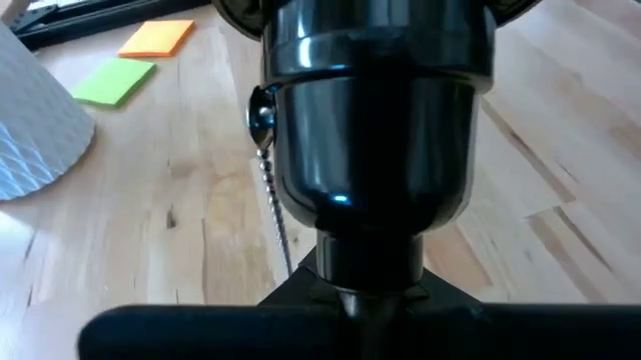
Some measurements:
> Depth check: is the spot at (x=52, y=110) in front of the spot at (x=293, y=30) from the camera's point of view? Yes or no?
no
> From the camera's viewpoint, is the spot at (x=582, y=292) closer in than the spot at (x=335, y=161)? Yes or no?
no
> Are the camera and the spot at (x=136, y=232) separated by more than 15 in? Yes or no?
no
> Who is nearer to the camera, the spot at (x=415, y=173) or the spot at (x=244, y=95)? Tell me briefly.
The spot at (x=415, y=173) is closest.
